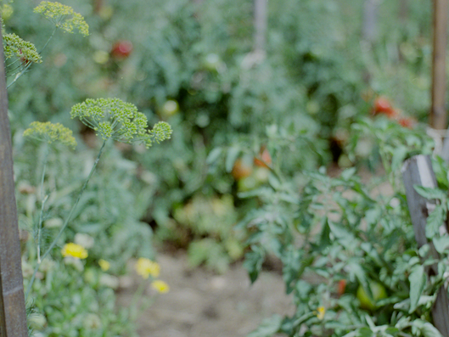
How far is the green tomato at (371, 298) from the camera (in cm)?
151.3
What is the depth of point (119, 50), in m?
3.438
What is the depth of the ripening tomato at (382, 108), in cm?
302.7
